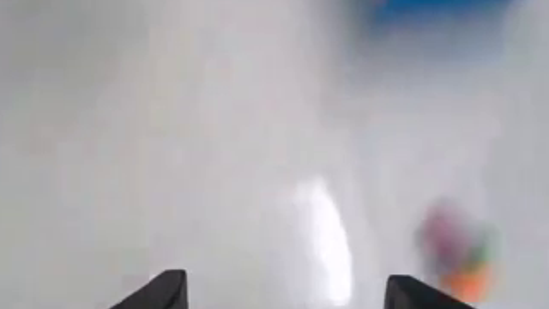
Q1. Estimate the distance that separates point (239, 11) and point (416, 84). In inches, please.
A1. 4.9 in

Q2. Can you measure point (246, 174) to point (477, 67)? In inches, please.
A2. 6.3 in

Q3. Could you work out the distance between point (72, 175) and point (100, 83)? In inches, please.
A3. 2.5 in

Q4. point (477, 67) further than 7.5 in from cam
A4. yes

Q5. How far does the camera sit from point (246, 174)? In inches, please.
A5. 13.9 in

